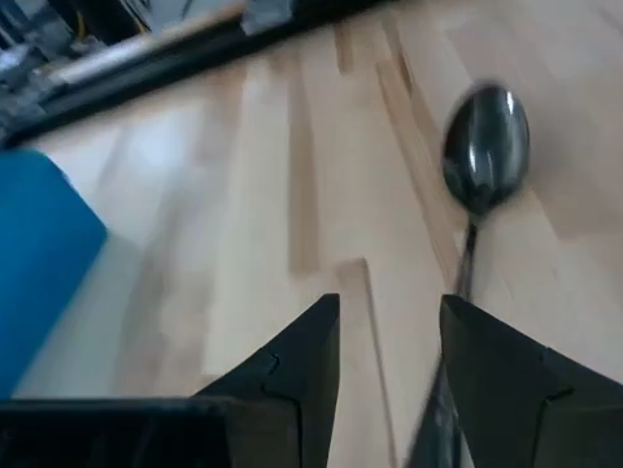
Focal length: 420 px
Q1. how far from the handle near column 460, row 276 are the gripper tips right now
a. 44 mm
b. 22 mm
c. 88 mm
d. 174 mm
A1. c

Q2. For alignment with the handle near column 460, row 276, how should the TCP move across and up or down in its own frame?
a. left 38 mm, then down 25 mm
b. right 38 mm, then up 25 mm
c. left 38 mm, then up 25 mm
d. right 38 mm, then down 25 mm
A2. d

